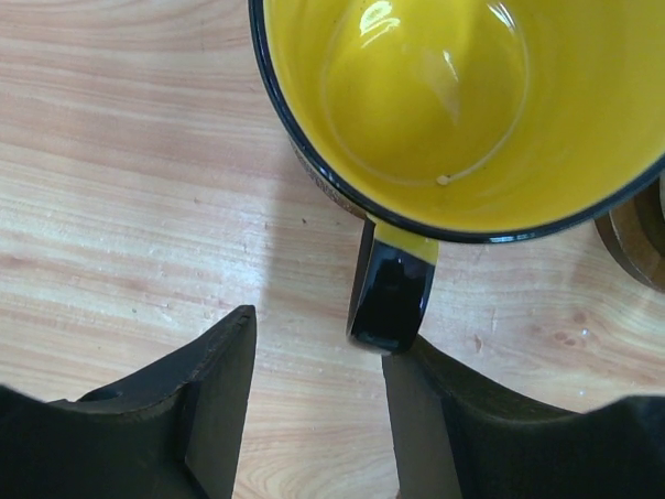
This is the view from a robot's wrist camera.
Is the tool tip left of the yellow cup? Answer: Yes.
What about the brown coaster at (632, 230), within 100mm of the jaw tips? Answer: No.
Along the approach direction, how far must the gripper still advance to reach the yellow cup? Answer: 68mm ahead.
